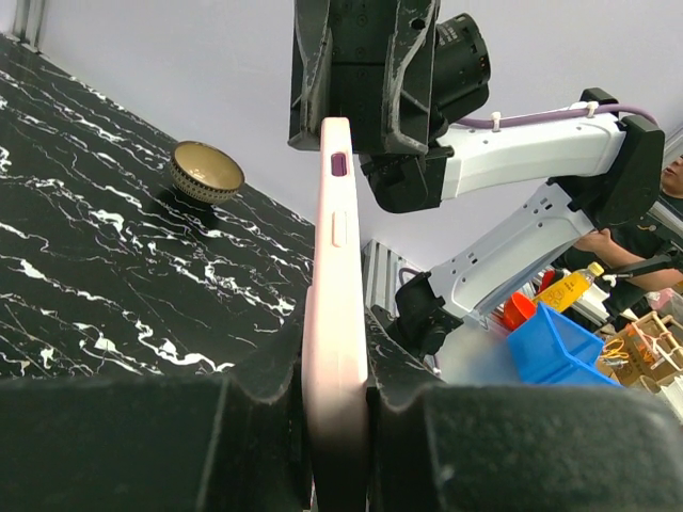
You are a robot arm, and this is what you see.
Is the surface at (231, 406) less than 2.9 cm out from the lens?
no
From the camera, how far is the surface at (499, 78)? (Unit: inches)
The surface at (499, 78) sits about 27.8 in away.
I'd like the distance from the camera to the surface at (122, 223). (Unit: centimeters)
Estimated at 53.0 cm.
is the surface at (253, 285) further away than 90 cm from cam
no
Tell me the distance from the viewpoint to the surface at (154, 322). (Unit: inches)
Maybe 18.0 in.
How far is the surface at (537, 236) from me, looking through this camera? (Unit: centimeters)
Close to 47.6 cm.
